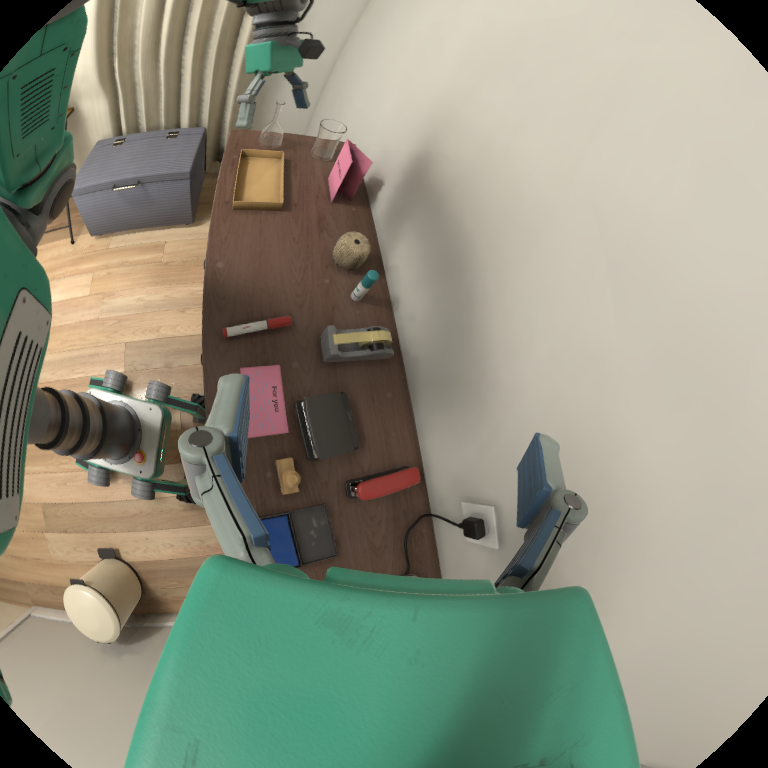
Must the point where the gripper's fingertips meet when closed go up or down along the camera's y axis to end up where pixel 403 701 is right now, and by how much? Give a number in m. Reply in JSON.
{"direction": "down", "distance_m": 0.020}

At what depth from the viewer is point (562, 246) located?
0.983 feet

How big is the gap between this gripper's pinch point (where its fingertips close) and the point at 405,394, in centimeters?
52.3

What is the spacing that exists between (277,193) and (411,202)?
1.107 ft

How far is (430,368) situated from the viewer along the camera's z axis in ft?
1.899

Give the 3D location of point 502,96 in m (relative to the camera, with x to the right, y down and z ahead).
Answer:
(0.194, -0.470, 0.297)

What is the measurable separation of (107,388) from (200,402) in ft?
1.302

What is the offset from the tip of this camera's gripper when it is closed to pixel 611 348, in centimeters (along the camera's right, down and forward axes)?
(25.1, -5.9, 14.0)

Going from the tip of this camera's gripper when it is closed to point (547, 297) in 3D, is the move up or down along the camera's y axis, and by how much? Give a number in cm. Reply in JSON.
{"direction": "up", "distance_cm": 13.1}

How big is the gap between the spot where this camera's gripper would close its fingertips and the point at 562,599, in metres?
0.095

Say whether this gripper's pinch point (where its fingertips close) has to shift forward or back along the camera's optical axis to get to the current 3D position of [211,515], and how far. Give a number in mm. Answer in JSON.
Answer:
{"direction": "back", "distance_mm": 64}

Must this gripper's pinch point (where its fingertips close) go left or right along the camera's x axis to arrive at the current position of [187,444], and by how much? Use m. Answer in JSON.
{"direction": "left", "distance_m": 0.061}

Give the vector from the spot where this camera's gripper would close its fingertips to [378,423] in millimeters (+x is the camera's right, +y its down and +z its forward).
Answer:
(-16, 61, 478)

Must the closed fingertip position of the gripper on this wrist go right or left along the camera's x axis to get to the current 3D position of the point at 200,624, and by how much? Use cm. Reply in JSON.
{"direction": "left", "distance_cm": 2.8}

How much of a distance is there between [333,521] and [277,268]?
0.525 m

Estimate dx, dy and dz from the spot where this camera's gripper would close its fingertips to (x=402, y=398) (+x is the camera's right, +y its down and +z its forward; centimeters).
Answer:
(3.5, 1.2, 51.5)

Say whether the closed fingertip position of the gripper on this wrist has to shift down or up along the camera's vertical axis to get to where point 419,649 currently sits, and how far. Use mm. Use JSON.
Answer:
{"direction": "down", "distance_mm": 17}

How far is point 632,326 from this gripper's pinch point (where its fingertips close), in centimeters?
29.8

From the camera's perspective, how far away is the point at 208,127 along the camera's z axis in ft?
3.126

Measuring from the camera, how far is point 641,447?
0.236 m
